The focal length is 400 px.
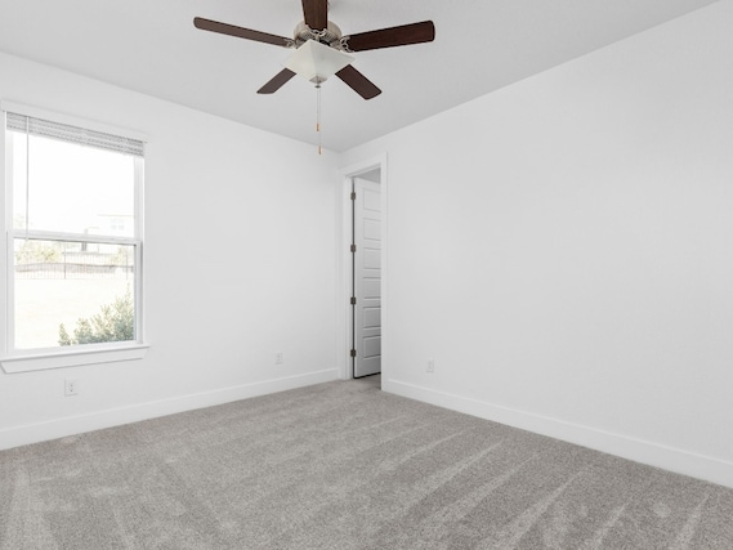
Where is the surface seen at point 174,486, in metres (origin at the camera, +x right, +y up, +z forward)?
(-1.05, -1.16, 2.17)

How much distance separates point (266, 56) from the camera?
270cm

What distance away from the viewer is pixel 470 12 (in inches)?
90.4

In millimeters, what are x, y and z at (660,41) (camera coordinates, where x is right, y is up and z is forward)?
(1759, 1399, 2463)

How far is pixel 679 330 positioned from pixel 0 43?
15.0 ft

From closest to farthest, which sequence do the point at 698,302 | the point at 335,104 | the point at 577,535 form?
the point at 577,535 → the point at 698,302 → the point at 335,104

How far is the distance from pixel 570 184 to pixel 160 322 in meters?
3.37

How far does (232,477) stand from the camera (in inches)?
89.9

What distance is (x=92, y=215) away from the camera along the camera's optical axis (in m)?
3.09

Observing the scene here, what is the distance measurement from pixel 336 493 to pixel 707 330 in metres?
2.25

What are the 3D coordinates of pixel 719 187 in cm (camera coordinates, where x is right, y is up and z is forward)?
(196, 49, 229)

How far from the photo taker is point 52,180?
2.91 m

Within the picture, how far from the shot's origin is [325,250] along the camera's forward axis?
181 inches

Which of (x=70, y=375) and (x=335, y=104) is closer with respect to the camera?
(x=70, y=375)

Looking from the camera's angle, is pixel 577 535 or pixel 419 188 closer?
pixel 577 535

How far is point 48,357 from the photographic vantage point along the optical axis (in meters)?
2.78

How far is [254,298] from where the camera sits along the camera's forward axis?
3.97m

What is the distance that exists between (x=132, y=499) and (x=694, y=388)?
10.3ft

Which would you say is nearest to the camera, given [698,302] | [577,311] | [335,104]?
[698,302]

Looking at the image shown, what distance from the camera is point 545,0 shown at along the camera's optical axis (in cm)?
222

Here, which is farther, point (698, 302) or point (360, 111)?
point (360, 111)

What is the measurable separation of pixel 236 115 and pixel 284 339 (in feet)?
7.33

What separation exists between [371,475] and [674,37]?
10.2ft
